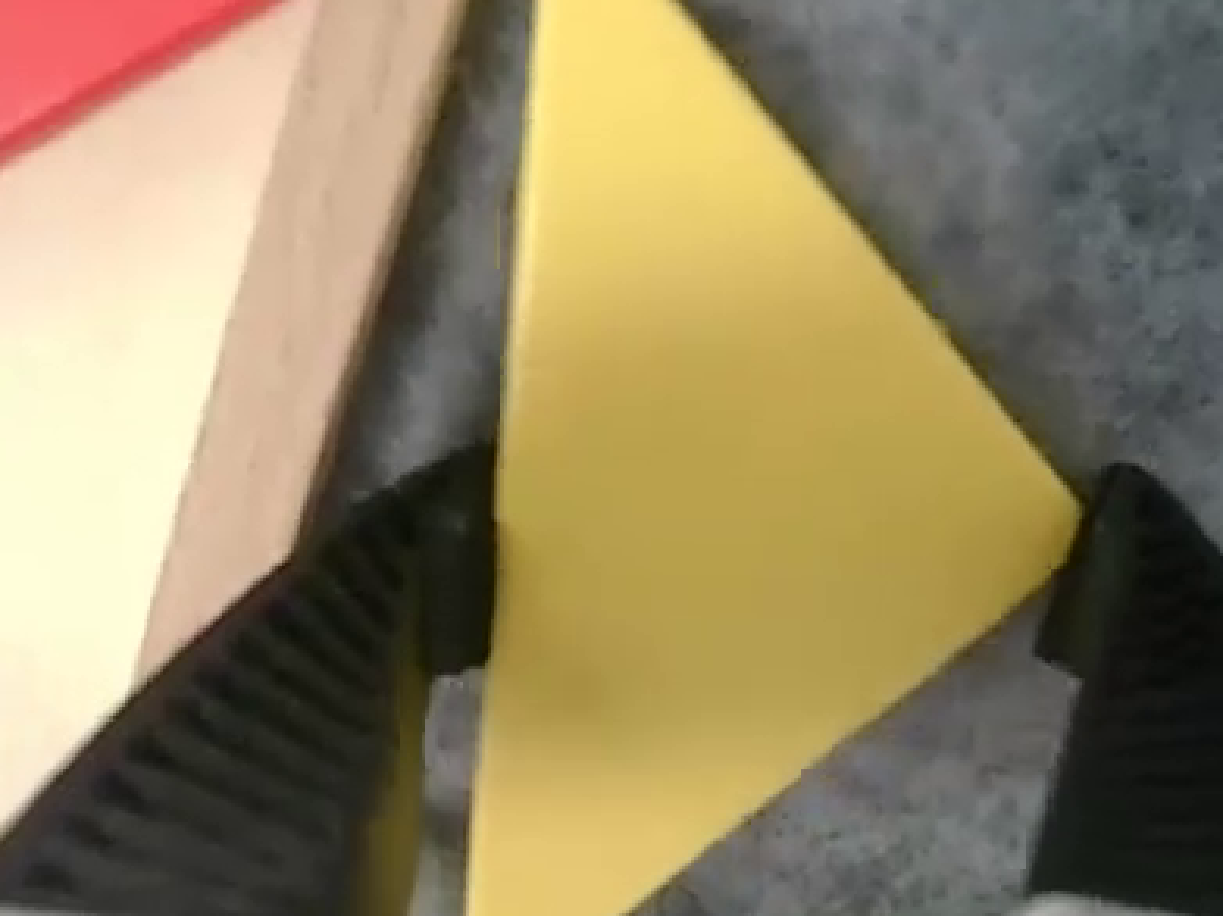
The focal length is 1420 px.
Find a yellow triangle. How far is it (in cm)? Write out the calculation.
Pixel: (771, 504)
Edges: (504, 443), (1062, 485)
Size in pixels = √((1062 - 504)² + (485 - 443)²) = 560 px
Real size ≈ 4.5 cm
Depth = focal length × real size / size in pixels = 1420 × 4.5 / 560 = 11.4 cm
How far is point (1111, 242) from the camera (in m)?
0.11
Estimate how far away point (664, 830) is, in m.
0.12
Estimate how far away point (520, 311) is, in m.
0.11
